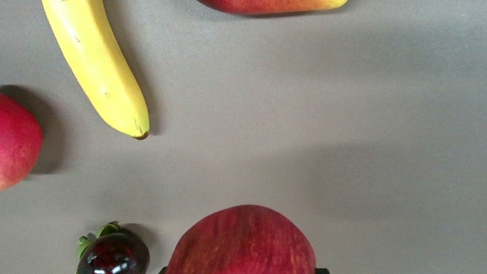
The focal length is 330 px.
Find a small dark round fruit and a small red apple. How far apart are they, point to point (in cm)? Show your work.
Small dark round fruit: pixel (113, 264), depth ≈ 28.1 cm
Small red apple: pixel (18, 139), depth ≈ 24.4 cm
Gap in the image plane ≈ 11.8 cm
Depth gap = 28.1 - 24.4 = 3.7 cm
Total distance = √(gap in the image plane² + depth gap²) = √(11.8² + 3.7²) = 12.4 cm
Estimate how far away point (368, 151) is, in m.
0.282
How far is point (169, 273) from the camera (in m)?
0.132
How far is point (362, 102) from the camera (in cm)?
26.7
